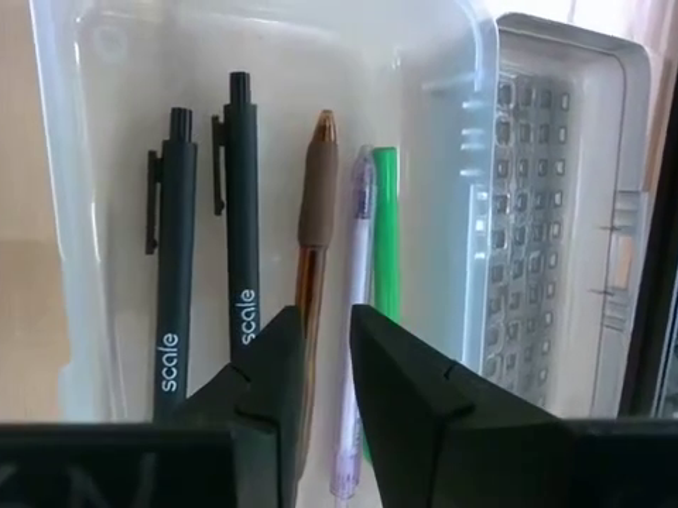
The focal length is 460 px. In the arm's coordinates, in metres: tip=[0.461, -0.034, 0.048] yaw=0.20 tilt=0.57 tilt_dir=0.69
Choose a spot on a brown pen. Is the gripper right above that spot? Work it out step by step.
Brown pen: pixel (317, 242)
Going straight down, the gripper lands at: (255, 297)
Offset right in the picture ≈ 0.024 m
Offset up in the picture ≈ 0.017 m
Picture right, in the arm's axes = (cos(yaw), sin(yaw)) = (cos(0.20), sin(0.20)) = (0.980, 0.199)
Picture up, in the arm's axes = (-sin(yaw), cos(yaw)) = (-0.199, 0.980)
Move = offset right · picture right + offset up · picture up = 0.024 · (0.980, 0.199) + 0.017 · (-0.199, 0.980) = (0.020, 0.021) m
Goal = tip + move = (0.461, -0.034) + (0.020, 0.021) = (0.481, -0.013) m
Distance to move = √(0.020² + 0.021²) = 0.029 m
Lined up (within 0.02 m)? 0.029 ≥ 0.02, so no
